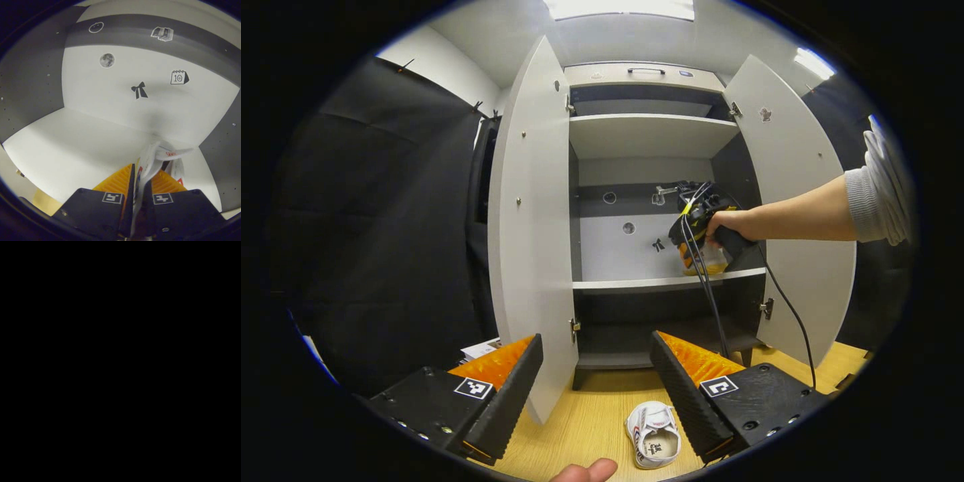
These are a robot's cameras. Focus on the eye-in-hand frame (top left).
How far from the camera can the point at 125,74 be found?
0.729 ft

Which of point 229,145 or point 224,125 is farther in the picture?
point 224,125

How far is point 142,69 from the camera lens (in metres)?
0.203

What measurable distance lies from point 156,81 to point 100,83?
0.138 metres

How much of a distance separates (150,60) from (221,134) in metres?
0.265

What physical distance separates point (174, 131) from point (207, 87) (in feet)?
0.537

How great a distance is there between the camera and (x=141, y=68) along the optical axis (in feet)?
0.664

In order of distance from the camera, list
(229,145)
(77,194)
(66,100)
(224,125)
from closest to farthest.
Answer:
1. (77,194)
2. (229,145)
3. (224,125)
4. (66,100)

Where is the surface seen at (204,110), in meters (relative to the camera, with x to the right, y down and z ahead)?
(0.202, -0.030, 0.203)

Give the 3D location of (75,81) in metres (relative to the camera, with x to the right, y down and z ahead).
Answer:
(-0.138, -0.128, 0.276)

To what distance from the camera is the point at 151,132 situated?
0.305m

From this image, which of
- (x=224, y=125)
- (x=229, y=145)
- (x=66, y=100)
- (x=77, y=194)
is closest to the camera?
(x=77, y=194)

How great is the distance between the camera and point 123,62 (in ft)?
0.674

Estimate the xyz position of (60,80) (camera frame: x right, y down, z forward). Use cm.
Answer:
(-20.0, -14.2, 28.5)

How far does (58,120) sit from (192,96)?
36.5 centimetres

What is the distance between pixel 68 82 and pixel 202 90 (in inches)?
14.30

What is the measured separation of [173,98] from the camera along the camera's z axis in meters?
0.219

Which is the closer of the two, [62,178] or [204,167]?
[62,178]

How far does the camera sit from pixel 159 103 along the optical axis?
0.786 feet

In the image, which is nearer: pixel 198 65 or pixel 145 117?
pixel 198 65

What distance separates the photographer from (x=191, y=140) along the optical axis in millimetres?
272

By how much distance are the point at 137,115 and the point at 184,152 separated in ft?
0.601

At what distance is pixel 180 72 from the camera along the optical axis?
0.580ft
